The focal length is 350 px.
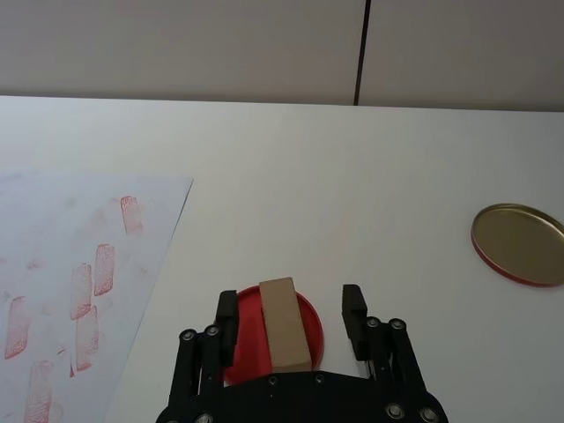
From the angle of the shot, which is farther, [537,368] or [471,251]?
[471,251]

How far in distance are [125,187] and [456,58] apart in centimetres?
31.5

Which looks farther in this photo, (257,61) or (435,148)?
(257,61)

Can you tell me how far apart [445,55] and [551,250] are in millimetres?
188

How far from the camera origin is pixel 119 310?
224 mm

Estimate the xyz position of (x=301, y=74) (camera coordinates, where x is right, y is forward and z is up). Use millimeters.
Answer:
(21, 342, 136)

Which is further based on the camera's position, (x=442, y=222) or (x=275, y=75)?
(x=275, y=75)

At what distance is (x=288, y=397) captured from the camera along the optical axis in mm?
113

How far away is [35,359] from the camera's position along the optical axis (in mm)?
205

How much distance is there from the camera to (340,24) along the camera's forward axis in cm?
30.1

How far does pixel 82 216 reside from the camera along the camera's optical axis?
0.910 ft

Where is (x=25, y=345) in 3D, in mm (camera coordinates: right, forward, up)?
(-157, 211, -82)

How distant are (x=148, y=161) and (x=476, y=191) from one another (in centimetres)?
28.1

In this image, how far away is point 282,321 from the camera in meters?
0.17

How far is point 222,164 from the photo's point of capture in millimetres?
308

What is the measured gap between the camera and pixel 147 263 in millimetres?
246

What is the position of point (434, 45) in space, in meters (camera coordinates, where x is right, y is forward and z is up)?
(0.136, 0.305, 0.148)

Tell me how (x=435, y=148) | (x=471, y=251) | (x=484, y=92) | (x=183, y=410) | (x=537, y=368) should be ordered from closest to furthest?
(x=183, y=410) < (x=537, y=368) < (x=471, y=251) < (x=435, y=148) < (x=484, y=92)

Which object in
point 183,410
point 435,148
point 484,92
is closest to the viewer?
point 183,410

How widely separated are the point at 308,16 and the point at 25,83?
325mm

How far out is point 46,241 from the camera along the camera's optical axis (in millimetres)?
263

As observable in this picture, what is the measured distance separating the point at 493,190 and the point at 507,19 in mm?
142

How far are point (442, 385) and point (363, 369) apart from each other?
0.04 meters
